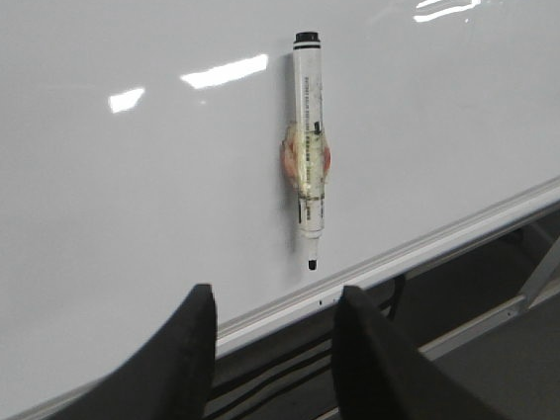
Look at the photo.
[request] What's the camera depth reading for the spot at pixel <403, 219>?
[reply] Roughly 34.2 cm from the viewpoint.
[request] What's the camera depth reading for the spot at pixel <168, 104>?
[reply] Roughly 26.4 cm from the viewpoint.
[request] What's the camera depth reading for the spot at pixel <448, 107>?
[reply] Roughly 33.6 cm from the viewpoint.
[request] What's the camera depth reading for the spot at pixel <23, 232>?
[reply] Roughly 25.2 cm from the viewpoint.
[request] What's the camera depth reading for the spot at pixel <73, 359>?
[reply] Roughly 27.7 cm from the viewpoint.
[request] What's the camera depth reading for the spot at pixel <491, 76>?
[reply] Roughly 34.4 cm from the viewpoint.
